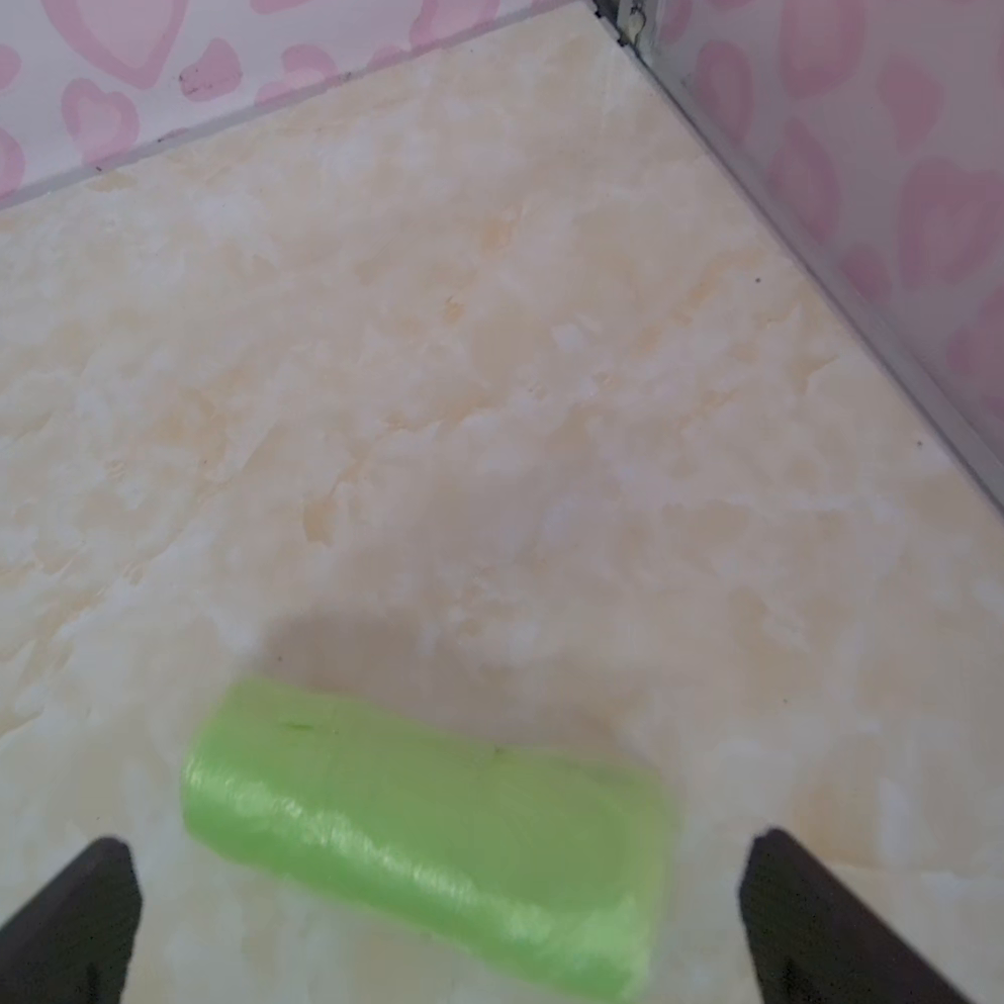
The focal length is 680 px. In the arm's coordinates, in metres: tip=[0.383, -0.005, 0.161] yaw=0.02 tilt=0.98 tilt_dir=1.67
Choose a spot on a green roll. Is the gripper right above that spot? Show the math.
Green roll: pixel (513, 848)
Going straight down, the gripper lands at: (471, 888)
Offset right in the picture ~ 0.012 m
Offset up in the picture ~ 0.009 m
Picture right, in the arm's axes = (cos(yaw), sin(yaw)) = (cos(0.02), sin(0.02)) = (1.000, 0.020)
Picture up, in the arm's axes = (-sin(yaw), cos(yaw)) = (-0.020, 1.000)
Move = offset right * picture right + offset up * picture up = 0.012 * (1.000, 0.020) + 0.009 * (-0.020, 1.000) = (0.012, 0.009) m
New position = tip + move = (0.383, -0.005) + (0.012, 0.009) = (0.395, 0.004) m
Length of the move = sqrt(0.012**2 + 0.009**2) = 0.015 m
Lined up (within 0.02 m)? 0.015 < 0.02, so yes
